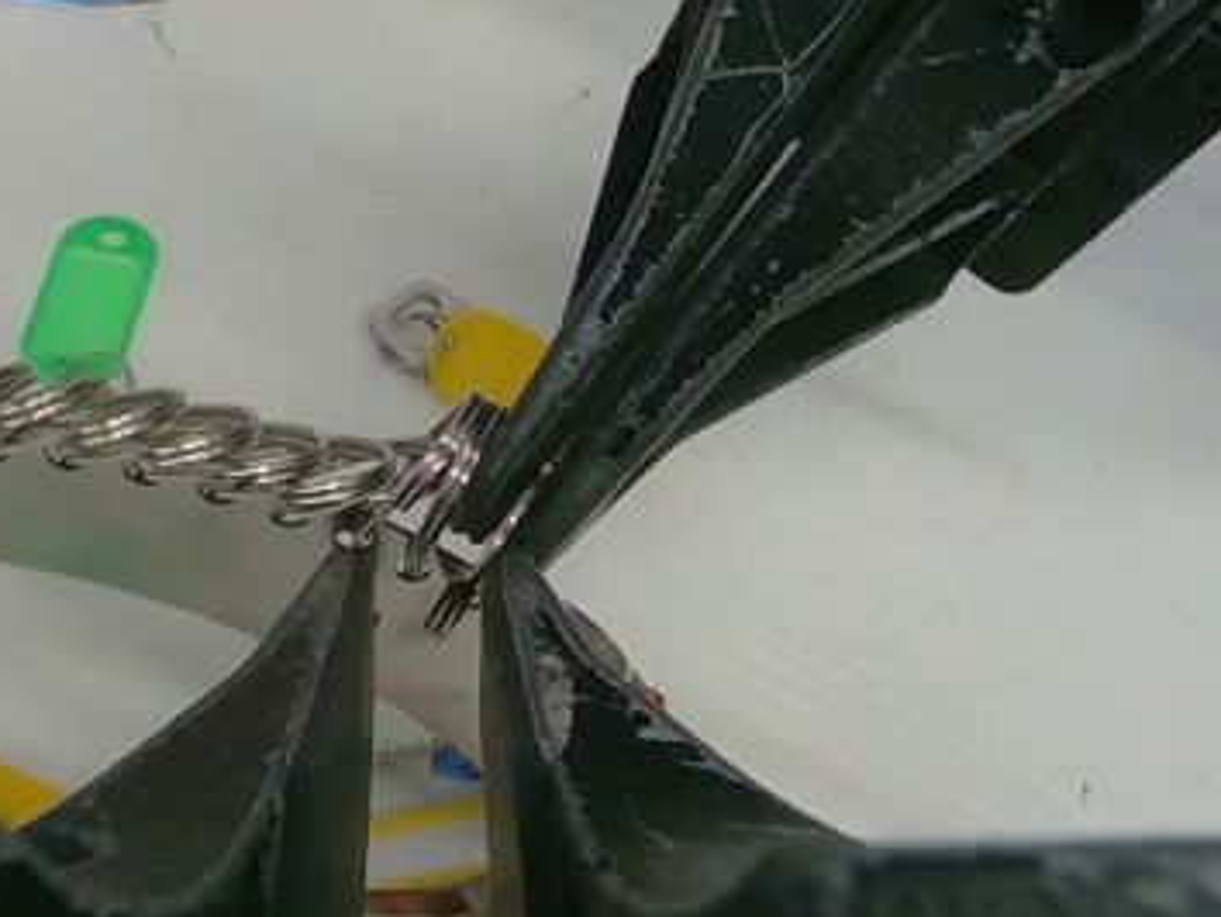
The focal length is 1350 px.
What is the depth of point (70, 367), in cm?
27.5
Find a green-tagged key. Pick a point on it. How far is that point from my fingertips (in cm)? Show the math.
Where the fingertips would meet: pixel (423, 578), depth ≈ 14.9 cm
Green-tagged key: pixel (84, 322), depth ≈ 28.3 cm
Forward = object depth − fingertip depth = 28.3 − 14.9 = 13.4 cm
Right of the fingertips ≈ -7.3 cm
Down from the fingertips ≈ -3.6 cm
Straight-line distance = √(forward² + right² + down²) = √(13.4² + (-7.3)² + (-3.6)²) = 15.7 cm
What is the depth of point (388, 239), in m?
0.316
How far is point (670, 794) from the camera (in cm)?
8.2
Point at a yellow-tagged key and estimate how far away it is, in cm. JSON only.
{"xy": [488, 356], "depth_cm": 28.8}
